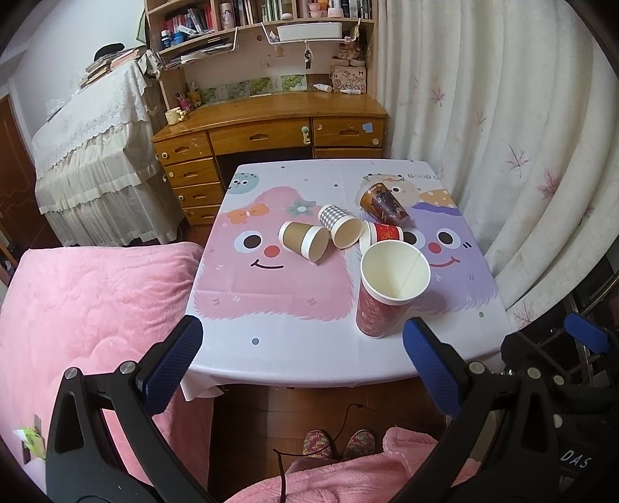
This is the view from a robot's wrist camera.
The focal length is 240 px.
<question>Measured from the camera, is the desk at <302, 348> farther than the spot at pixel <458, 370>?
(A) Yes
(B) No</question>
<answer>(A)</answer>
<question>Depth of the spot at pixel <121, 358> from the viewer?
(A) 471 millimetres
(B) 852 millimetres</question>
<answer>(A)</answer>
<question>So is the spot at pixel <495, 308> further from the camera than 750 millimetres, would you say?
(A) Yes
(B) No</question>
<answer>(B)</answer>
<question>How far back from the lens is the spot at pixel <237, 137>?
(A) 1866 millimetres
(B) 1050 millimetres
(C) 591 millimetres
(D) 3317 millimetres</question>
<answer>(B)</answer>
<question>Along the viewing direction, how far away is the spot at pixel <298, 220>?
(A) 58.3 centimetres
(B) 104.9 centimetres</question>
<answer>(A)</answer>
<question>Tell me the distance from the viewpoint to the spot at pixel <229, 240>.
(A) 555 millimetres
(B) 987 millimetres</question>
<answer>(A)</answer>
